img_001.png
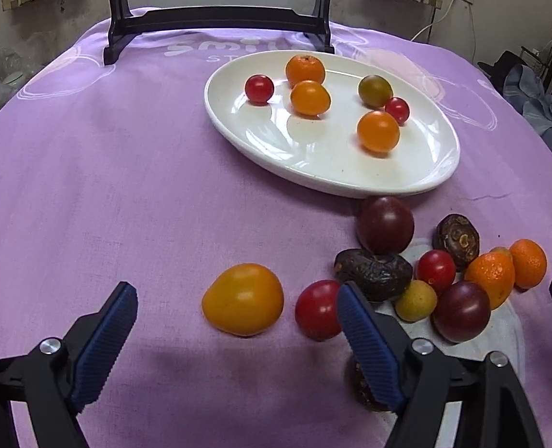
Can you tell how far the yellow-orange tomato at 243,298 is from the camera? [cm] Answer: Roughly 13.8 centimetres
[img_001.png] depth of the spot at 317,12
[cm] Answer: Roughly 40.9 centimetres
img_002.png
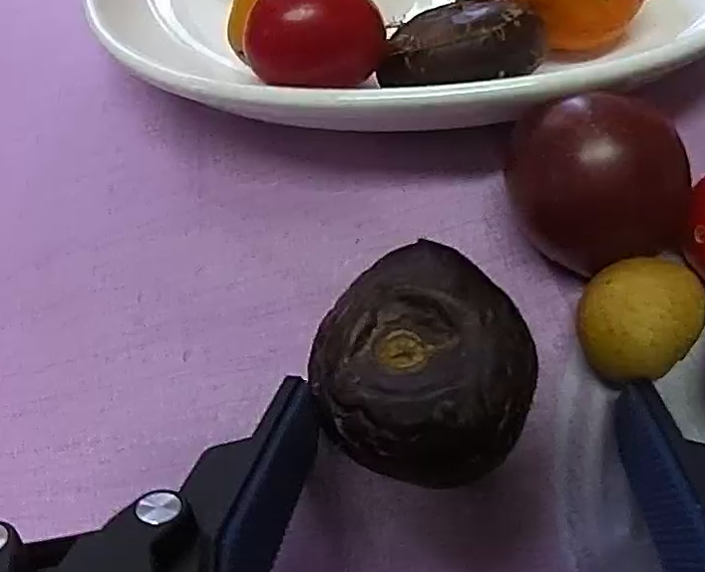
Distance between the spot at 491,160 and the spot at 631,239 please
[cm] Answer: Roughly 5.0 centimetres
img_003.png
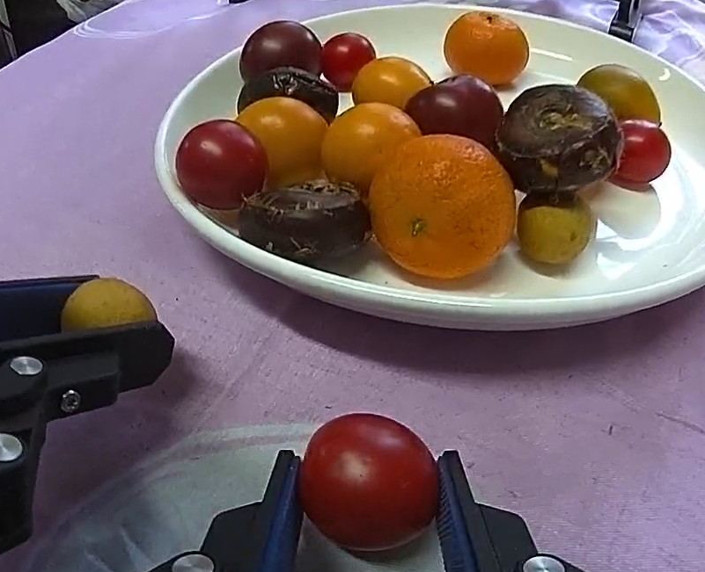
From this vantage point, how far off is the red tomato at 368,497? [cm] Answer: Roughly 10.5 centimetres
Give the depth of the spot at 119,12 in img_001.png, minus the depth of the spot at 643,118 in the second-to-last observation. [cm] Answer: 22.9 centimetres
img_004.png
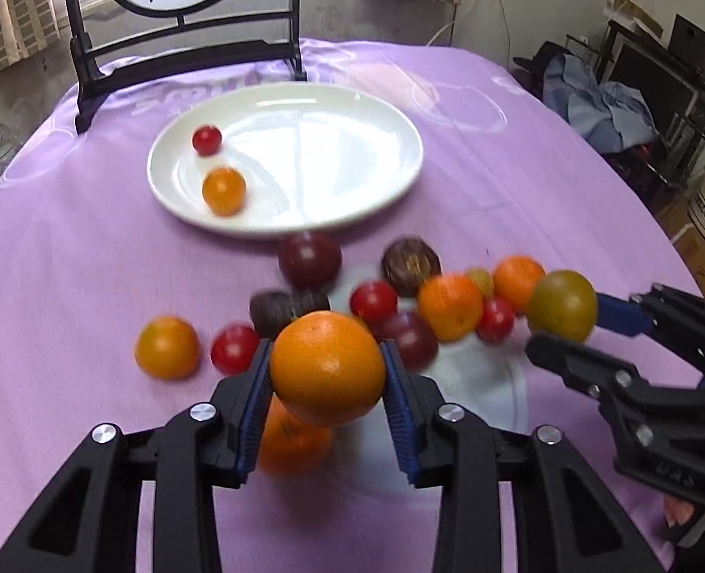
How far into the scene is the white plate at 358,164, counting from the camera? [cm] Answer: Roughly 30.2 centimetres
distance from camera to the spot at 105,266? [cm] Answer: Roughly 21.2 centimetres
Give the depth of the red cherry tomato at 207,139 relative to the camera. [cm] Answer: Roughly 27.8 centimetres
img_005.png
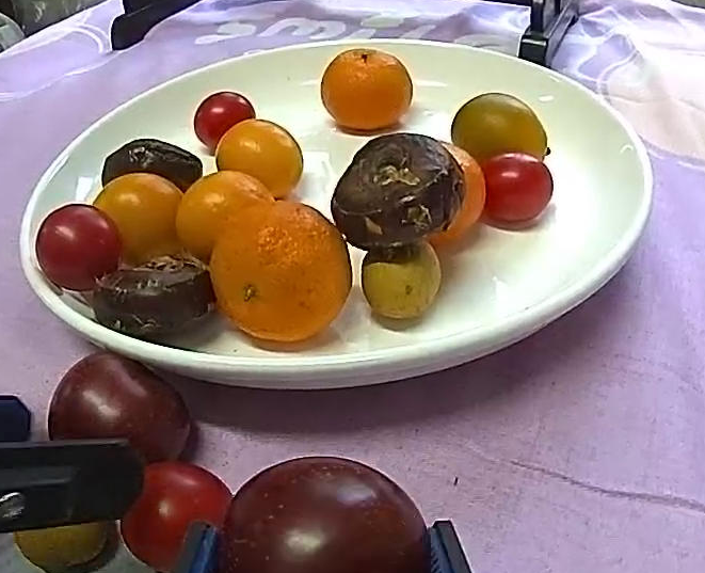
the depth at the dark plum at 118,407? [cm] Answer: Roughly 16.8 centimetres
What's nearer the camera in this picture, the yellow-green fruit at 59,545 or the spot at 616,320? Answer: The yellow-green fruit at 59,545
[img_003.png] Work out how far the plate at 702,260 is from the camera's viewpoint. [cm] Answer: Roughly 14.0 centimetres
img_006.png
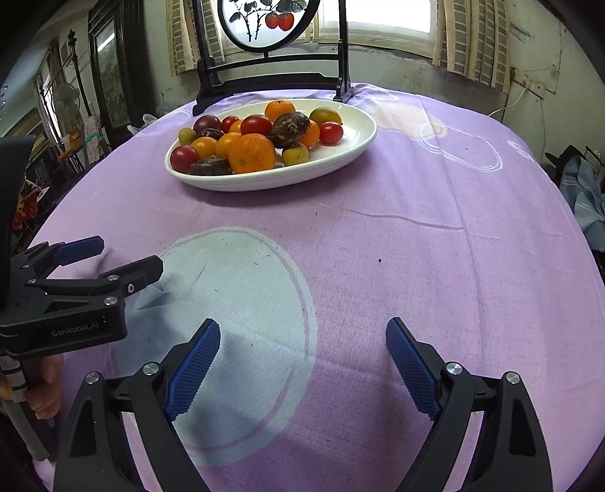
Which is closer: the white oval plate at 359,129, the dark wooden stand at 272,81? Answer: The white oval plate
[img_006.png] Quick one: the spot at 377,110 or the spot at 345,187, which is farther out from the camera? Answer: The spot at 377,110
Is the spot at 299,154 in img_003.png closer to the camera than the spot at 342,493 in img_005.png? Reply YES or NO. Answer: NO
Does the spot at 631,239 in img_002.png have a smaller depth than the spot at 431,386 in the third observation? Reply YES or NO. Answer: YES
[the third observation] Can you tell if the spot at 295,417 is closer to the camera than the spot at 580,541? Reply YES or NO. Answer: NO
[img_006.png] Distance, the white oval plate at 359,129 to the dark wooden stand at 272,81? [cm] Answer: Roughly 31.8 centimetres
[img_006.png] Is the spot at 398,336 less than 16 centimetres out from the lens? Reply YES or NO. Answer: YES
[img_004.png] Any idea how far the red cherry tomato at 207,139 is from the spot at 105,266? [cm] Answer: Roughly 15.5 centimetres
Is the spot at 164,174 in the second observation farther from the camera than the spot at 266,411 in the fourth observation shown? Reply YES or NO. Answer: YES
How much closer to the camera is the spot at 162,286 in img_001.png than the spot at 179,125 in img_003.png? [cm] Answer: 5.5 centimetres
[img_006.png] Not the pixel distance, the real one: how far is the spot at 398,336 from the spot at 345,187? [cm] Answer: Roughly 15.0 centimetres
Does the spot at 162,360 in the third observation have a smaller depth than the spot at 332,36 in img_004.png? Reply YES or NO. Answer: YES
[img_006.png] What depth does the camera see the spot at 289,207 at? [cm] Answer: Roughly 19.4 centimetres
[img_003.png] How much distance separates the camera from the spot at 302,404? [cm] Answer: Roughly 15.3 centimetres
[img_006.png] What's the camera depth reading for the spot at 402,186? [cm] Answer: Roughly 20.8 centimetres
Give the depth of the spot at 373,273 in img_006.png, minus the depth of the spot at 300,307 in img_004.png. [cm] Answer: -3.2 centimetres
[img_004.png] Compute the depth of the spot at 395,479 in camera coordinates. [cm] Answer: Roughly 16.1 centimetres
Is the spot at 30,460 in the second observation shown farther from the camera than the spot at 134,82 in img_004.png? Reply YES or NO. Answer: NO
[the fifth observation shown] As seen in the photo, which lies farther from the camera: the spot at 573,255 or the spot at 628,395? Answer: The spot at 573,255
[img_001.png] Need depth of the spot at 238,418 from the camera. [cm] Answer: Roughly 12.5 centimetres
